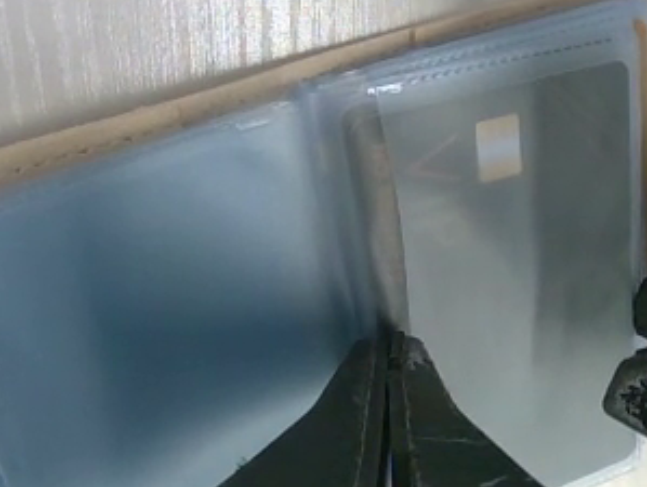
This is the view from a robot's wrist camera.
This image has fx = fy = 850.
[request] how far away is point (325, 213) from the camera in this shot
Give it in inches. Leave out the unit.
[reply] 5.5
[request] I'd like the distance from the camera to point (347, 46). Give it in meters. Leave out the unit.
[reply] 0.137
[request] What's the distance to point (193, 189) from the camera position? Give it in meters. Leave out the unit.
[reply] 0.129
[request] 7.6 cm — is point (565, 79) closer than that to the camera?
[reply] no
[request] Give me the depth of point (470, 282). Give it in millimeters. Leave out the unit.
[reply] 155
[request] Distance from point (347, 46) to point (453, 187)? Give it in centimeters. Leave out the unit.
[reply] 3.1
